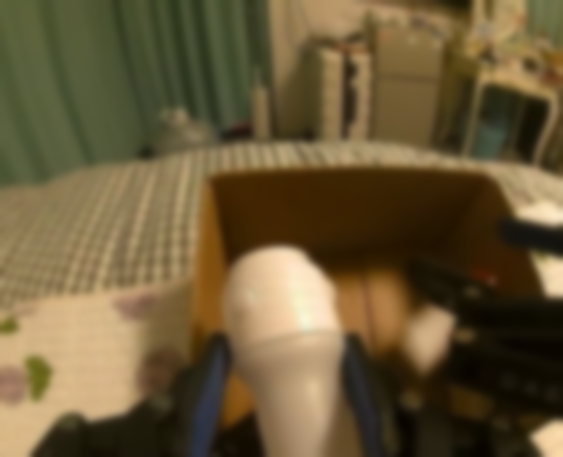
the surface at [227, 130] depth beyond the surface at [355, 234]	1863 mm
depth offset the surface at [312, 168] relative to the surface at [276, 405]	110 mm
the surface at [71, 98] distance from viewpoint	1139 mm
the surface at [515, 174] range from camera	430 mm
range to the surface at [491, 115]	1729 mm
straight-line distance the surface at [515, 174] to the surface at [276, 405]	548 mm
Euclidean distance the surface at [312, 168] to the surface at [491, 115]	2212 mm
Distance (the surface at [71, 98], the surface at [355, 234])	1486 mm
